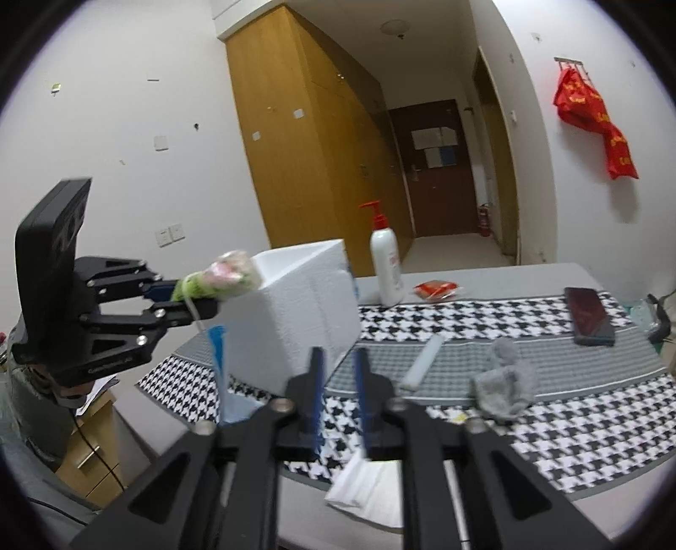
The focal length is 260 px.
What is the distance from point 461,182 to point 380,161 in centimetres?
153.1

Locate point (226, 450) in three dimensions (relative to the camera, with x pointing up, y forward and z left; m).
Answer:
(-0.048, 0.061, 0.034)

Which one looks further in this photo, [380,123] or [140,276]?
[380,123]

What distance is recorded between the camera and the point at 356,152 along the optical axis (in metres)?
1.885

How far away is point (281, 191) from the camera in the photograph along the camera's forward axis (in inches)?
63.83

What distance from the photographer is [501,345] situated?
0.819ft

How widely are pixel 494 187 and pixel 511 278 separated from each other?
268.7 centimetres

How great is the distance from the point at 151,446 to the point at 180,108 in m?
1.681

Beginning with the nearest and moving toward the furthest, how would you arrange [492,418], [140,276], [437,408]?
[140,276] < [492,418] < [437,408]

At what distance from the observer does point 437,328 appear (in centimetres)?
38.7

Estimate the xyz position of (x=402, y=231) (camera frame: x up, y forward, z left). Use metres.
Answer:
(0.718, 3.151, -0.811)

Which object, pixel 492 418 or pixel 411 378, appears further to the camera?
pixel 411 378

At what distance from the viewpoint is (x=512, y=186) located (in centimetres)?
204.4

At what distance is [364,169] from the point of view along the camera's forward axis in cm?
203.7

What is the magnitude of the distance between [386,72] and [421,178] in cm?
171.4

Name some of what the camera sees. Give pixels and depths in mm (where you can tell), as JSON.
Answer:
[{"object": "pump bottle", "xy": [385, 271], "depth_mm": 464}, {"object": "blue face mask", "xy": [218, 351]}, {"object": "red packet", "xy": [435, 290], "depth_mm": 458}, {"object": "grey sock", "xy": [503, 381], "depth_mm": 211}, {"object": "wooden wardrobe", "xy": [304, 169], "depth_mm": 1491}, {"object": "box", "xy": [304, 313], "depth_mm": 296}]

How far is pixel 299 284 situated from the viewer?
0.289 metres

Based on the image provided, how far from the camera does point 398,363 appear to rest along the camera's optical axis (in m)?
0.336
